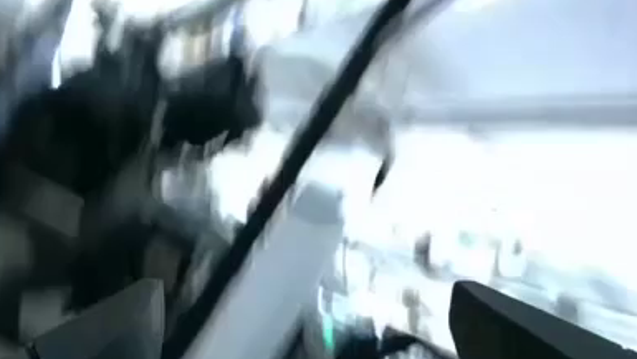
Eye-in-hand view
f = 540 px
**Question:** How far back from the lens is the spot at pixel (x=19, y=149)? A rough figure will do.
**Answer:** 287 millimeters

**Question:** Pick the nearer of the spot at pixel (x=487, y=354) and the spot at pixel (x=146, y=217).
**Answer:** The spot at pixel (x=487, y=354)

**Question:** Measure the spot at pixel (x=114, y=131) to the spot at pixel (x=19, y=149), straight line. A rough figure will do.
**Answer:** 55 millimeters

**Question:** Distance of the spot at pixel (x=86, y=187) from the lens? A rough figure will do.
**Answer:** 287 millimeters

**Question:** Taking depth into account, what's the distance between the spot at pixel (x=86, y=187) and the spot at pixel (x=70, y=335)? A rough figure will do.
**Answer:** 233 millimeters

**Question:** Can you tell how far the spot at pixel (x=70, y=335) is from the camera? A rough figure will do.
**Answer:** 74 millimeters

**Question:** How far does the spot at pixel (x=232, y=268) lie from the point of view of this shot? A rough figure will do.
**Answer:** 883 millimeters

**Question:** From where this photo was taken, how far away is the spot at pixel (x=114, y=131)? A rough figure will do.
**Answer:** 297 millimeters

